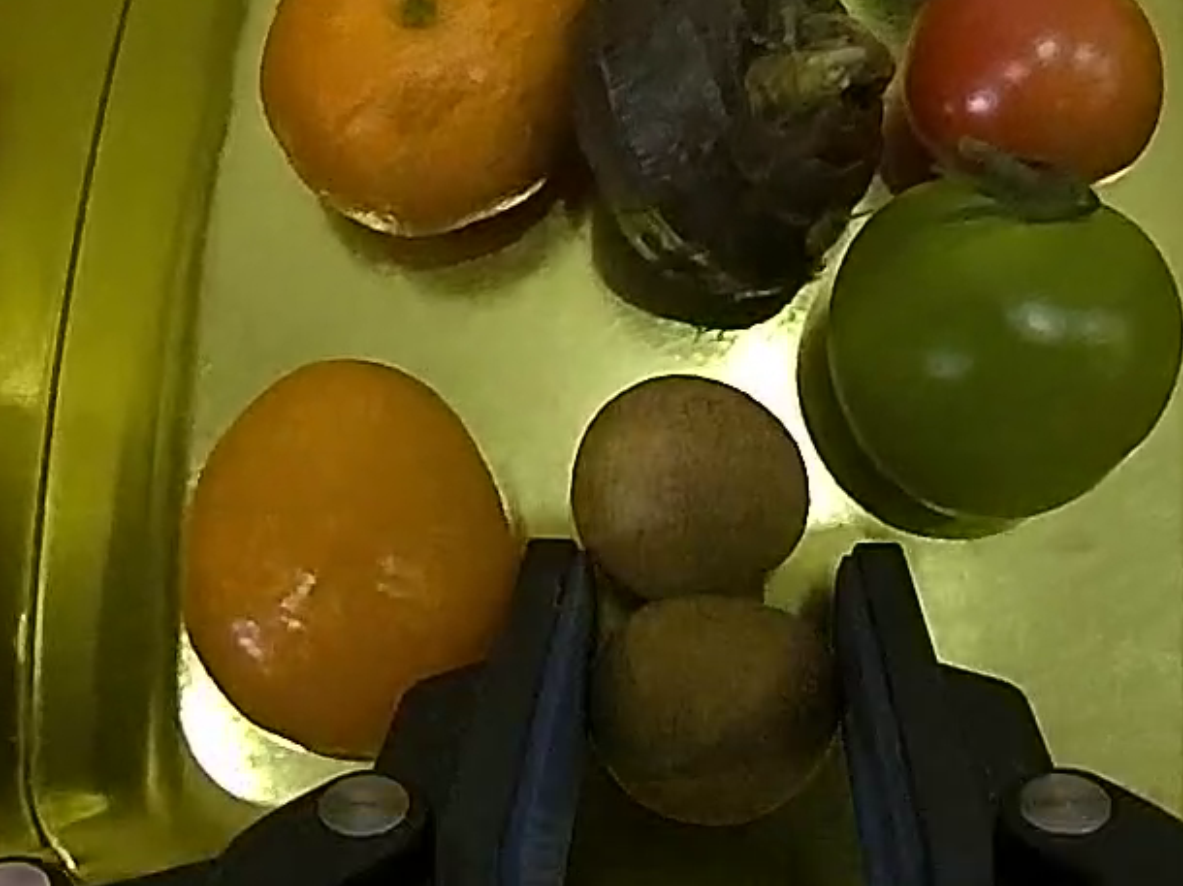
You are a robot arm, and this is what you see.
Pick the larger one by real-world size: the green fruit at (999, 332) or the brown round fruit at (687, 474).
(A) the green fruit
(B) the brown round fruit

(A)

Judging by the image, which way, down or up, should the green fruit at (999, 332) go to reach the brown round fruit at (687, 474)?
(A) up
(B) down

(B)

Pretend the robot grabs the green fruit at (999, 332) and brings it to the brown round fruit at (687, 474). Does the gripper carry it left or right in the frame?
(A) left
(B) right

(A)

